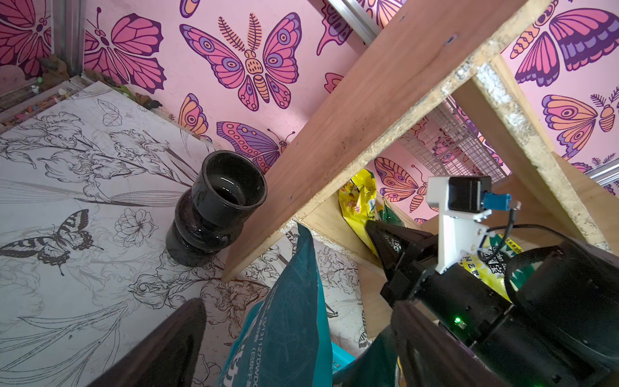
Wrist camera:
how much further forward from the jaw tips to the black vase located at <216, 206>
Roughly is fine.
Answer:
16 cm.
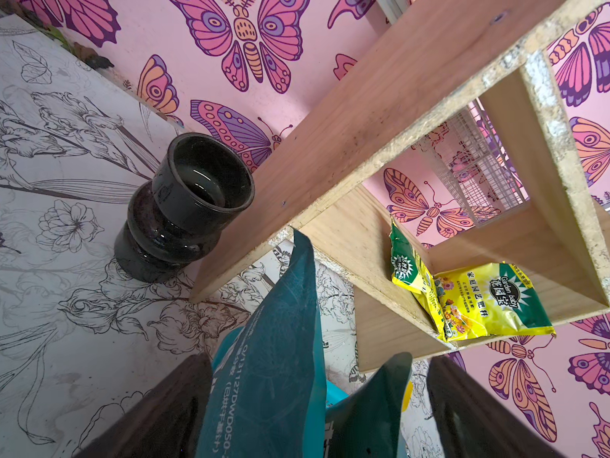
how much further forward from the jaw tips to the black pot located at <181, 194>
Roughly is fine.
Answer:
15 cm.
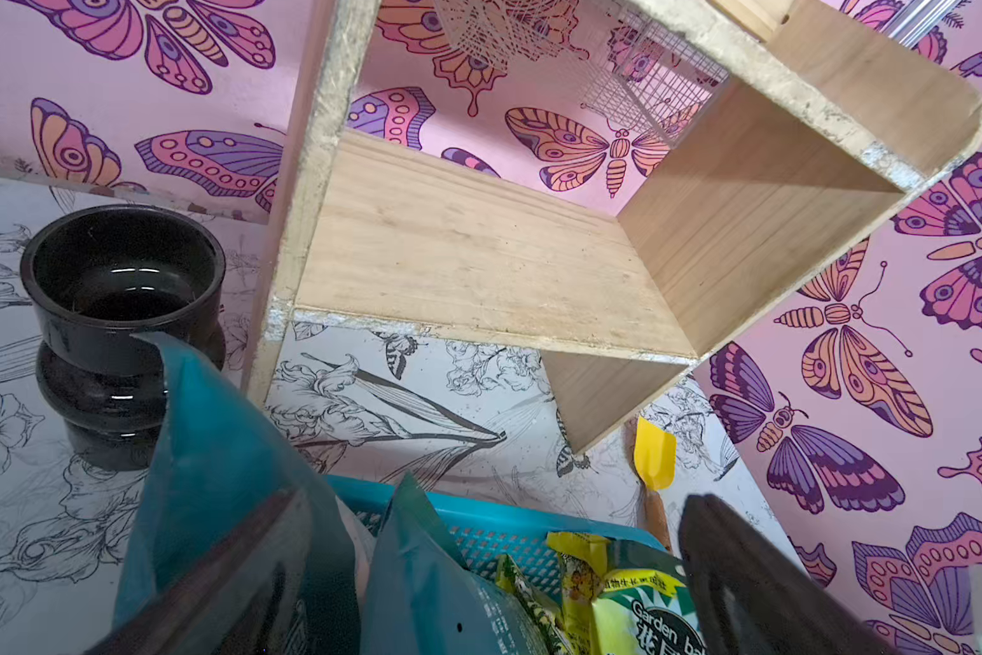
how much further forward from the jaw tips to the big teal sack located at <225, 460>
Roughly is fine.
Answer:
3 cm.
